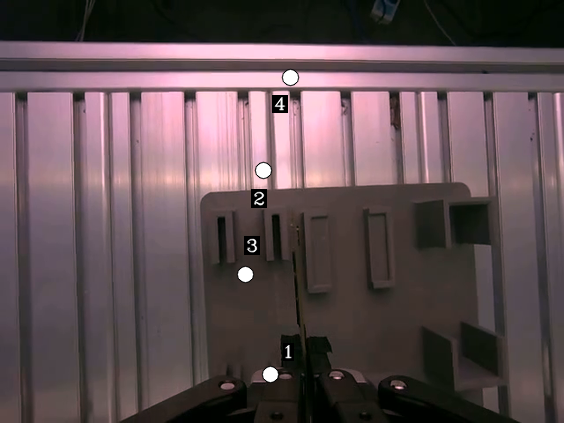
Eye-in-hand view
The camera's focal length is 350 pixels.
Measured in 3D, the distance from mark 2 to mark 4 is 7.5 centimeters.
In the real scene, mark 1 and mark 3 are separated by 14.1 centimeters, point to point.
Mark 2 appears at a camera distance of 26.4 centimeters.
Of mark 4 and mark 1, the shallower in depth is mark 1.
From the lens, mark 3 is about 25.2 centimeters away.
